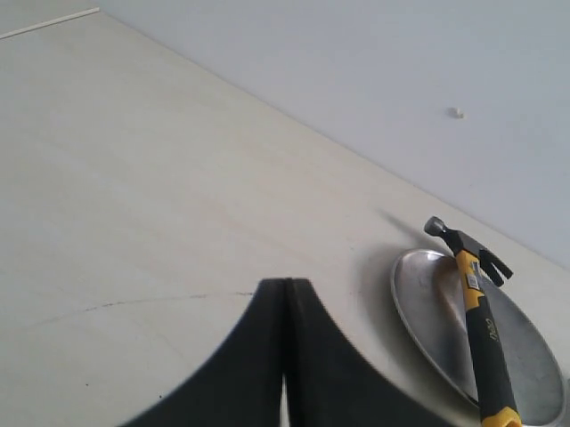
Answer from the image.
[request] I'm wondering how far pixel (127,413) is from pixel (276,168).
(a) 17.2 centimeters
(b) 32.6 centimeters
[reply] b
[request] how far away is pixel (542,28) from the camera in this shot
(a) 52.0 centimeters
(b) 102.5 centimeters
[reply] a
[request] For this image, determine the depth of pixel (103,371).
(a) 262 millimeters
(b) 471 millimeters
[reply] a
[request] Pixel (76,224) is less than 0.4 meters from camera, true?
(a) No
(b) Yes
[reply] b
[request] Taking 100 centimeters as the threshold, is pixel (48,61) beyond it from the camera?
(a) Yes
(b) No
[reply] b
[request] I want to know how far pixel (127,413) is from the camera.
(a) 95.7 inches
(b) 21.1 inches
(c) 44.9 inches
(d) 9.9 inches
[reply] d
